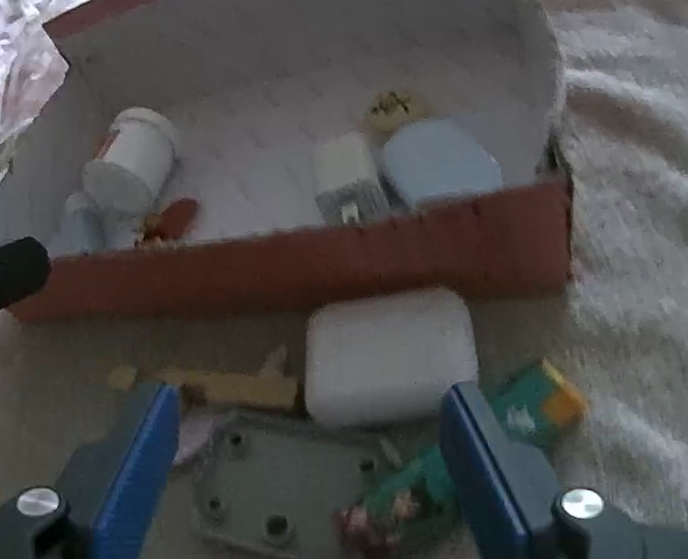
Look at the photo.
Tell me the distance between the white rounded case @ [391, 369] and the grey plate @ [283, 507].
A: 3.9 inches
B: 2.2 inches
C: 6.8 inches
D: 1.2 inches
B
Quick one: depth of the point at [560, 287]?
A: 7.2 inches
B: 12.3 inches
A
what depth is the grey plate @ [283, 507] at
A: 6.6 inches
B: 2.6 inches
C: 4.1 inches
A
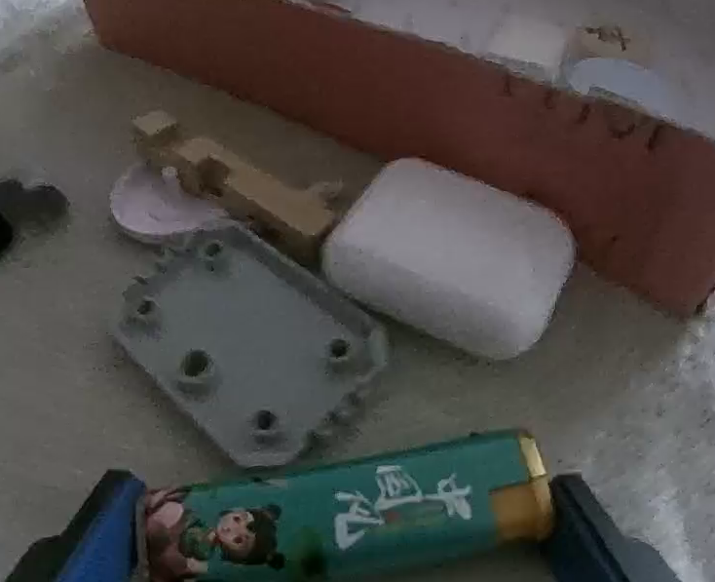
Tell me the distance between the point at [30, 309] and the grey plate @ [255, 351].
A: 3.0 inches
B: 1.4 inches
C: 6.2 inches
A
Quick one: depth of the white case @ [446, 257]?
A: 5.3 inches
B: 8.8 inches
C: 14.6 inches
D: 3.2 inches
A
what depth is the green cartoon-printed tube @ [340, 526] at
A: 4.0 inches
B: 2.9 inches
A
